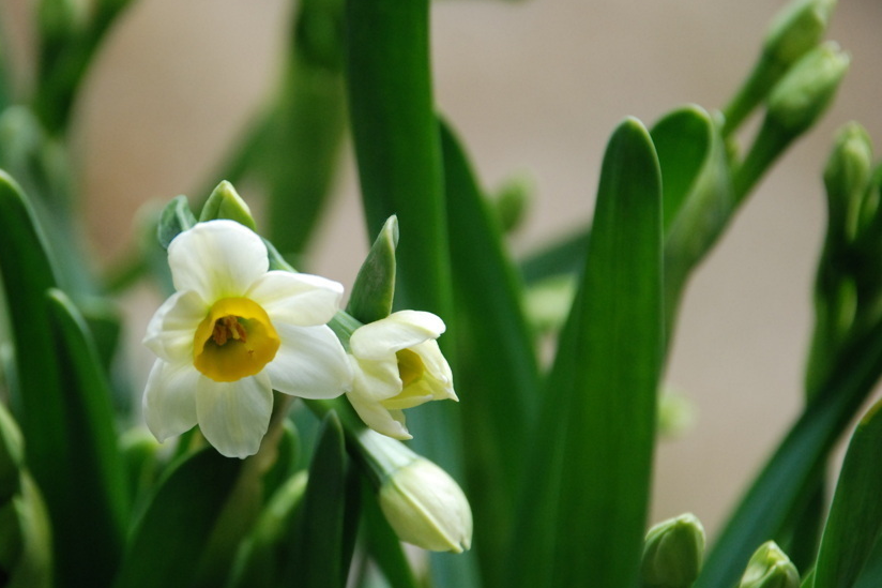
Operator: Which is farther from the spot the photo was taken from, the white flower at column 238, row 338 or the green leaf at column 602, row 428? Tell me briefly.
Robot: The green leaf.
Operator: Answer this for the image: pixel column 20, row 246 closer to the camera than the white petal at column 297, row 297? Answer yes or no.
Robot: No.
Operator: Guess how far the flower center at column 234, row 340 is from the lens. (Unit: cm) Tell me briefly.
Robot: Depth: 24.9 centimeters.
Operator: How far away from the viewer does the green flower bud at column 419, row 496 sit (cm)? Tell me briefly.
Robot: Around 25.1 centimeters.
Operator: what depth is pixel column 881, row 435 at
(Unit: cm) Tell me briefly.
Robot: 26.2 centimeters or so.
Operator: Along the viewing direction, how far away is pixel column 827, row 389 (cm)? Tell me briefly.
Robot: Looks like 32.2 centimeters.
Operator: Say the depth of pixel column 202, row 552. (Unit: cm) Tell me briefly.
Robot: About 29.4 centimeters from the camera.
